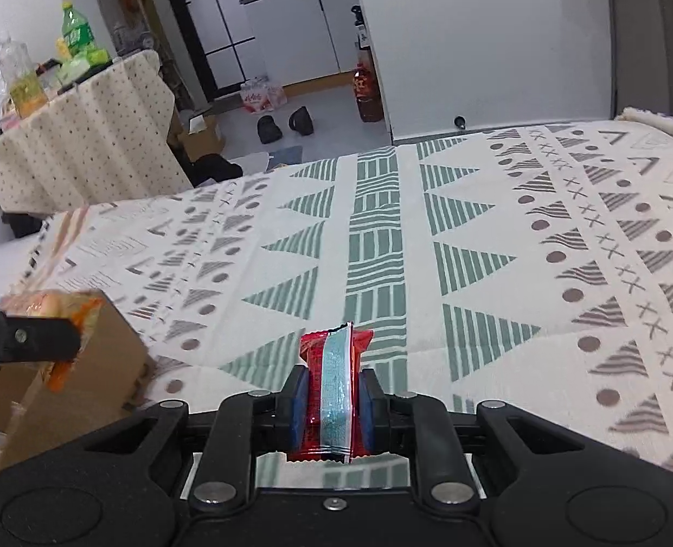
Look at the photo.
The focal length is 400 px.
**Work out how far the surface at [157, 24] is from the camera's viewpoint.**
261.0 centimetres

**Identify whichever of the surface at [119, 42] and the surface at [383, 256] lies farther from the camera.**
The surface at [119, 42]

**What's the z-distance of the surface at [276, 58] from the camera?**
243.8 centimetres

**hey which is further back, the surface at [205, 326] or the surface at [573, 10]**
The surface at [573, 10]

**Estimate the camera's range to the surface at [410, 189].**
46.1 centimetres

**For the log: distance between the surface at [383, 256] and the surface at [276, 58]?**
254.4 centimetres

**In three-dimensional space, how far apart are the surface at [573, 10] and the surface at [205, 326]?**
154.5 centimetres

